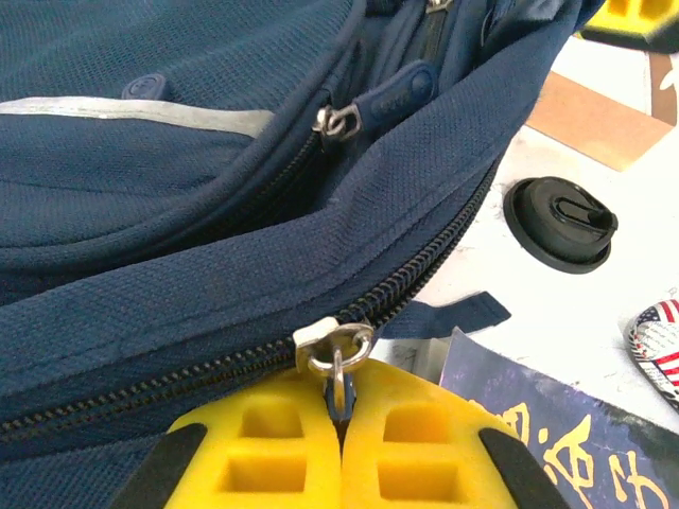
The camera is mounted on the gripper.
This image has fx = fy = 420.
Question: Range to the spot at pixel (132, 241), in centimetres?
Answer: About 11.0 centimetres.

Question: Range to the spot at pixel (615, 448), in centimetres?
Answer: About 22.0 centimetres.

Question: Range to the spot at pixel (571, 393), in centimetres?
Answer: About 22.4 centimetres.

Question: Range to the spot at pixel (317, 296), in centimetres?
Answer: About 7.5 centimetres.

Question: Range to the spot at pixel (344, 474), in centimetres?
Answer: About 5.5 centimetres.

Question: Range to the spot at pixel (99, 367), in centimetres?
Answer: About 7.0 centimetres.

